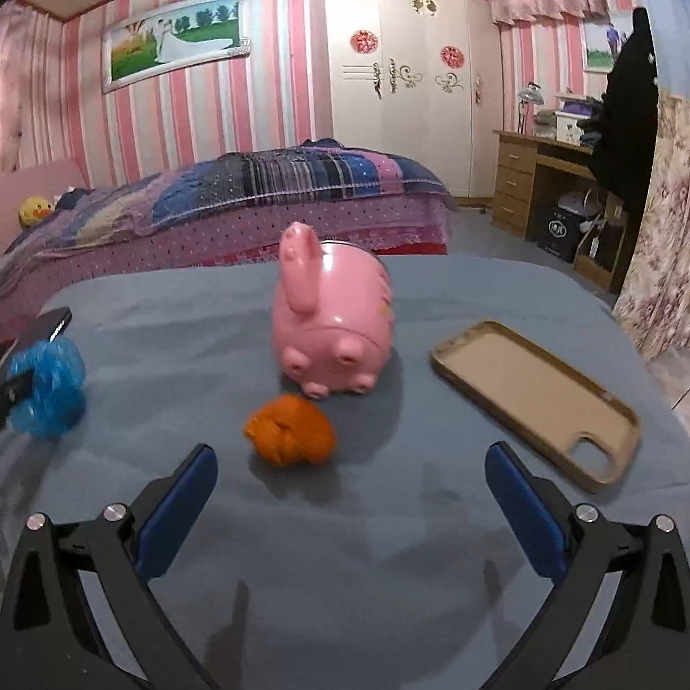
Question: In image coordinates where y increases downward, which object has the bigger y value: the pink pig-shaped cup or the orange peel? Format: JSON
Answer: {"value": "the orange peel"}

Question: Suppose the right arm holds the orange peel and the left arm holds the pink pig-shaped cup, each across its width. Which arm has its fingers closer together, right arm or left arm? Format: JSON
Answer: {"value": "right arm"}

Question: Which would need the larger protective sleeve, the orange peel or the pink pig-shaped cup? Format: JSON
Answer: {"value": "the pink pig-shaped cup"}

